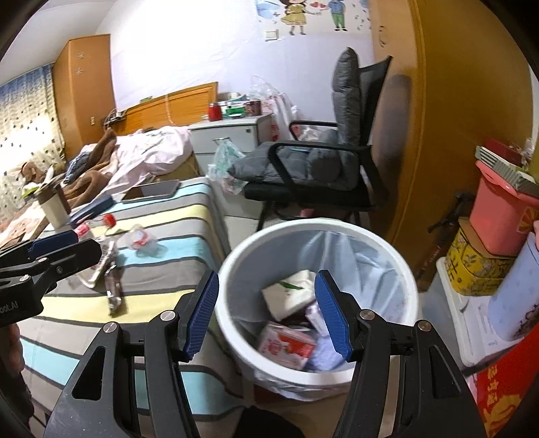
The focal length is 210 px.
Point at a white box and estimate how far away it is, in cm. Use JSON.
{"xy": [289, 292], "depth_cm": 30.5}
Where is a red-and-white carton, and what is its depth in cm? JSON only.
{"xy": [286, 344], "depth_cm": 23.9}
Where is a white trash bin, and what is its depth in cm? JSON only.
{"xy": [236, 263], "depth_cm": 26.1}
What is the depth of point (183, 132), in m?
1.07
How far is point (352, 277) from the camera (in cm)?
31.5
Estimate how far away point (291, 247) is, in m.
0.32
